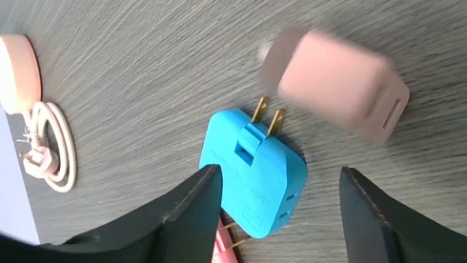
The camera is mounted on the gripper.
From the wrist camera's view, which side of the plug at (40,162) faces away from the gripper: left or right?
Left
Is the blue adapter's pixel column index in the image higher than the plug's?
Yes
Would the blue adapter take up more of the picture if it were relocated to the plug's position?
No
